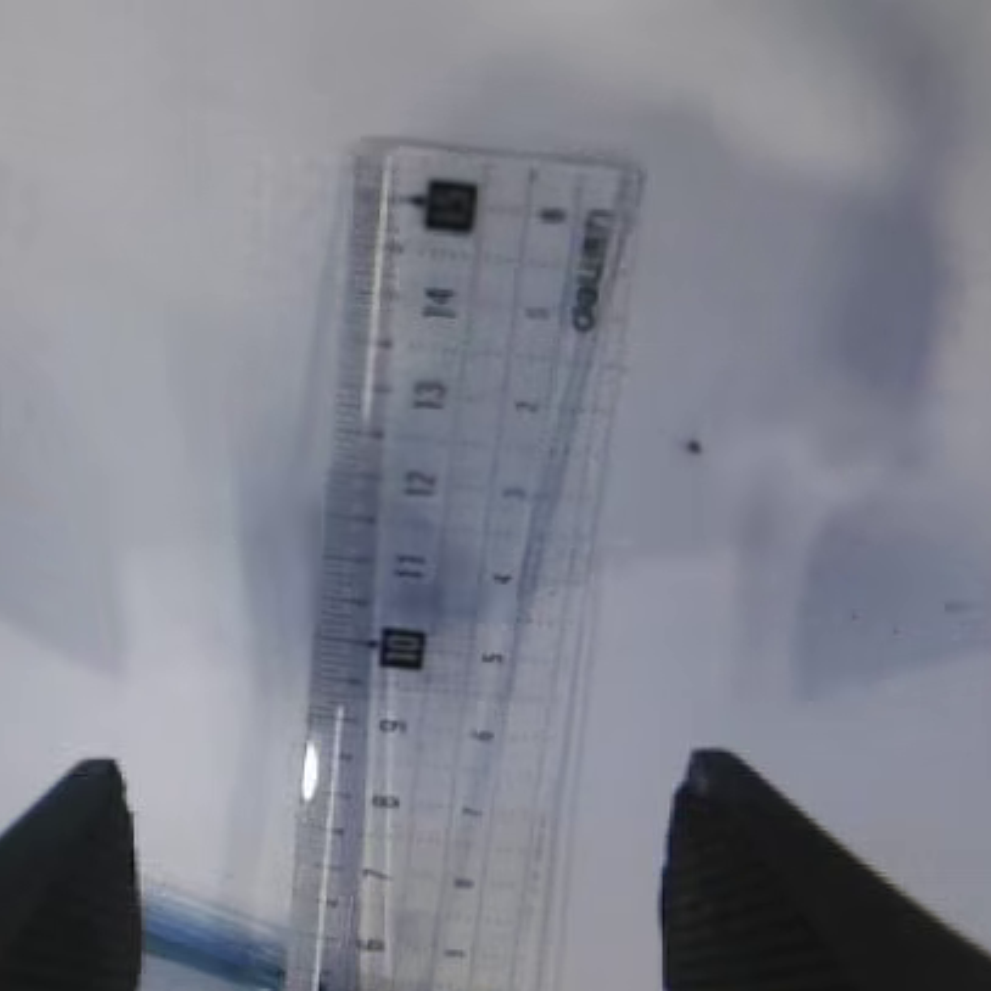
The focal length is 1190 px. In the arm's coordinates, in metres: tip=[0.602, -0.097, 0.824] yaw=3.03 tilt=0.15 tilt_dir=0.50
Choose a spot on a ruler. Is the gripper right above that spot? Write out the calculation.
Ruler: pixel (461, 588)
Spot straight below the gripper: (414, 648)
Offset right in the image ≈ 0.005 m
Offset up in the image ≈ 0.008 m
Image right, in the arm's axes = (cos(yaw), sin(yaw)) = (cos(3.03), sin(3.03)) = (-0.994, 0.111)
Image up, in the arm's axes = (-sin(yaw), cos(yaw)) = (-0.111, -0.994)
Move = offset right × image right + offset up × image up = 0.005 × (-0.994, 0.111) + 0.008 × (-0.111, -0.994) = (-0.006, -0.007) m
New position = tip + move = (0.602, -0.097) + (-0.006, -0.007) = (0.596, -0.104) m
Length of the move = √((-0.006)² + (-0.007)²) = 0.009 m
Lined up (within 0.02 m)? 0.009 < 0.02, so yes
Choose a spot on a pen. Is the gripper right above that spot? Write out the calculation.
Pen: pixel (208, 987)
Spot straight below the gripper: (414, 648)
Offset right in the image ≈ -0.026 m
Offset up in the image ≈ -0.048 m
Image right, in the arm's axes = (cos(yaw), sin(yaw)) = (cos(3.03), sin(3.03)) = (-0.994, 0.111)
Image up, in the arm's axes = (-sin(yaw), cos(yaw)) = (-0.111, -0.994)
Move = offset right × image right + offset up × image up = -0.026 × (-0.994, 0.111) + (-0.048) × (-0.111, -0.994) = (0.031, 0.045) m
New position = tip + move = (0.602, -0.097) + (0.031, 0.045) = (0.633, -0.052) m
Length of the move = √(0.031² + 0.045²) = 0.055 m
Lined up (within 0.02 m)? 0.055 ≥ 0.02, so no
